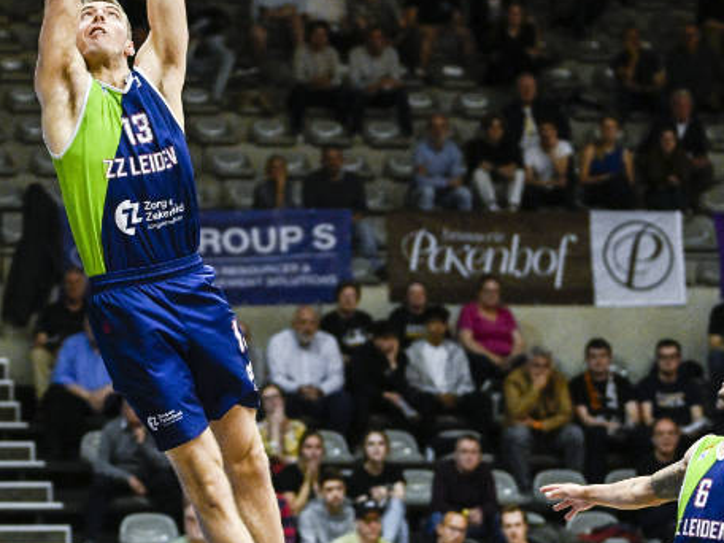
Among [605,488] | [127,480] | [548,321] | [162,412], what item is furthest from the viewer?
[548,321]

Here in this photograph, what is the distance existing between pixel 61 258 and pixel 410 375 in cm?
303

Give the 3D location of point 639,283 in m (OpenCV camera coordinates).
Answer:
(2.41, 0.10, 16.99)

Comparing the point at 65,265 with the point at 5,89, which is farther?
the point at 5,89

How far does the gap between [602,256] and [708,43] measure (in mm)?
4360

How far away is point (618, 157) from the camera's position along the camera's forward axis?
697 inches

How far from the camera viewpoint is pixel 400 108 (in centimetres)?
1875

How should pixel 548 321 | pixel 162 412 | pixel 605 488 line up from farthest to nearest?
pixel 548 321
pixel 605 488
pixel 162 412

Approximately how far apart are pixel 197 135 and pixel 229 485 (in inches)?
455

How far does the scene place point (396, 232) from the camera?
16584 millimetres

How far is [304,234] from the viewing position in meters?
16.3

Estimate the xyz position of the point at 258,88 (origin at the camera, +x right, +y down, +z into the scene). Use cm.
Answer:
(-104, -183, 1929)

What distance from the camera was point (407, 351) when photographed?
15476 millimetres

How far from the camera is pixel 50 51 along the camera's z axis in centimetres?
670

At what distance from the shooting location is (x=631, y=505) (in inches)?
318

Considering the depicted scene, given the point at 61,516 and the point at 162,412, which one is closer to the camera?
the point at 162,412

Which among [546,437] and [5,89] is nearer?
[546,437]

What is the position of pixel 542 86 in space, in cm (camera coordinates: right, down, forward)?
(182, -187, 1965)

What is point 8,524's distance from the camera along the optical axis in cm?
1449

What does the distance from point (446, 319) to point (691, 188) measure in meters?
3.36

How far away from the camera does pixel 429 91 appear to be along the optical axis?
65.0 feet

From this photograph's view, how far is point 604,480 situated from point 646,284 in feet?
9.07

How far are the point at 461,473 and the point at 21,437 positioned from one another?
12.7ft
